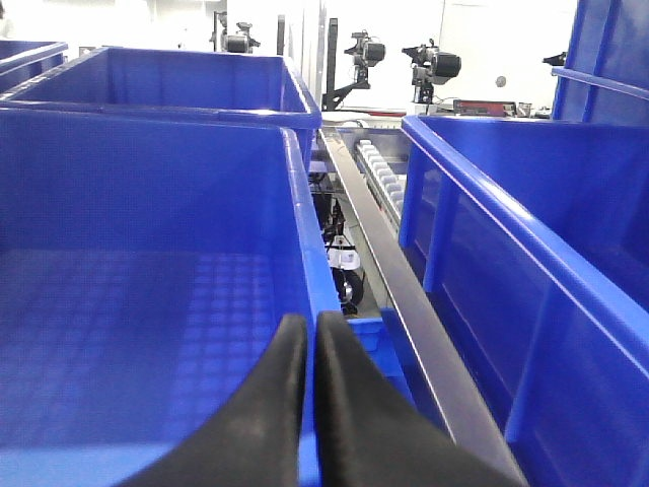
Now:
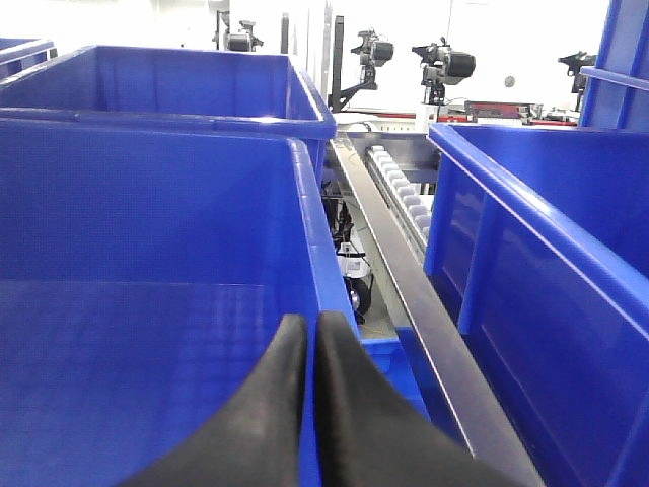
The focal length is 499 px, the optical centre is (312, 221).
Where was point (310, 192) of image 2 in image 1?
[298, 171]
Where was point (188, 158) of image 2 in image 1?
[194, 144]
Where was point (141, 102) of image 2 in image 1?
[147, 99]
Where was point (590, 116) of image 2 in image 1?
[560, 112]
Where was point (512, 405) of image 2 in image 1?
[464, 345]
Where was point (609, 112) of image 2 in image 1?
[576, 108]
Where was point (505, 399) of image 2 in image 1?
[459, 341]
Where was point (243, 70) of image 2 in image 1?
[242, 70]
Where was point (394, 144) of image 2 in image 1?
[381, 139]
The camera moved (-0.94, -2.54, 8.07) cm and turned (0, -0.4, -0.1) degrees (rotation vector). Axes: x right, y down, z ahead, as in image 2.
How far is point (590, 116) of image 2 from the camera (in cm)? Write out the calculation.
Same point in image 1: (560, 112)
Lens distortion: small
Corrected for the turn = (560, 112) rotated by (0, 0.4, 0.1) degrees = (565, 112)
Disparity in x = 565 - 590 = -25 px
Pixels from centre = 565 - 312 = 253 px
Depth = (focal length · move right - pixels from centre · move ahead) / disparity = (499 · (-0.94) - 253 · 8.07) / (-25) = (-469.06 - 2041.71) / (-25) = -2510.77 / (-25) = 100.4 cm
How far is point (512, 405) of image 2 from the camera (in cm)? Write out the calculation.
Same point in image 1: (464, 345)
Lens distortion: small
Corrected for the turn = (464, 345) rotated by (0, 0.4, 0.1) degrees = (468, 346)
Disparity in y = 346 - 405 = -59 px
Pixels from centre = 346 - 221 = 125 px
Depth = (focal length · move down - pixels from centre · move ahead) / disparity = (499 · (-2.54) - 125 · 8.07) / (-59) = (-1267.46 - 1008.75) / (-59) = -2276.21 / (-59) = 38.6 cm
